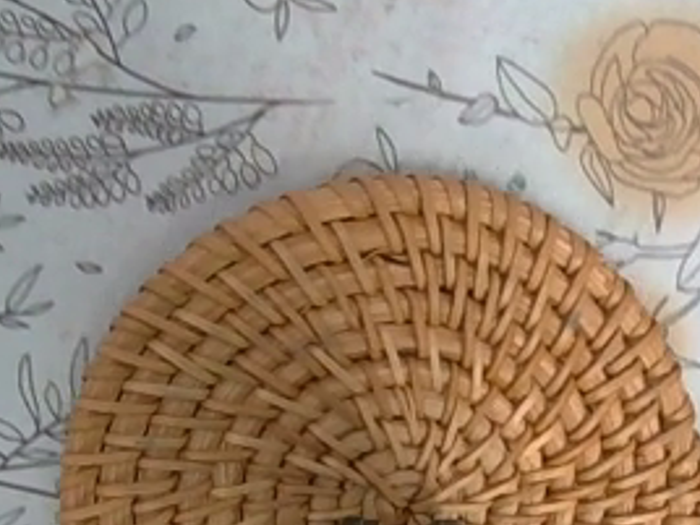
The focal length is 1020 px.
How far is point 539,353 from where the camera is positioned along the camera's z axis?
149 millimetres

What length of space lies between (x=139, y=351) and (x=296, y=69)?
0.148ft

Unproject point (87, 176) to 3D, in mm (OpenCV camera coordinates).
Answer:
(-36, -11, 145)

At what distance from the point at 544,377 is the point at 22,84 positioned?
3.28 inches

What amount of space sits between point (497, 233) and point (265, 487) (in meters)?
0.050

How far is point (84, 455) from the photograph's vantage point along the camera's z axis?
14.1 centimetres

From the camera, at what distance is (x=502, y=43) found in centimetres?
15.4

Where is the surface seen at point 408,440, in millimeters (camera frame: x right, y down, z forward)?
(9, 26, 146)

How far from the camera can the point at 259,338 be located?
0.143 meters

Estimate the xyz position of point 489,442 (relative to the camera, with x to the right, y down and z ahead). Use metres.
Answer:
(0.021, 0.027, 0.148)

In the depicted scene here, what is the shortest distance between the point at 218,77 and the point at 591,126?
2.20 inches

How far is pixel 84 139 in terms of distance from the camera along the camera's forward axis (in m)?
0.144

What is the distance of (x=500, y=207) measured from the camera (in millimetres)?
150

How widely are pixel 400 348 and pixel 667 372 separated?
0.141 ft

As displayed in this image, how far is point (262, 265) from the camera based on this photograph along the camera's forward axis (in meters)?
0.143

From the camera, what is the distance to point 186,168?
147 millimetres

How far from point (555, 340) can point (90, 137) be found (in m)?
0.072

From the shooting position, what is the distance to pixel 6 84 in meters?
0.143
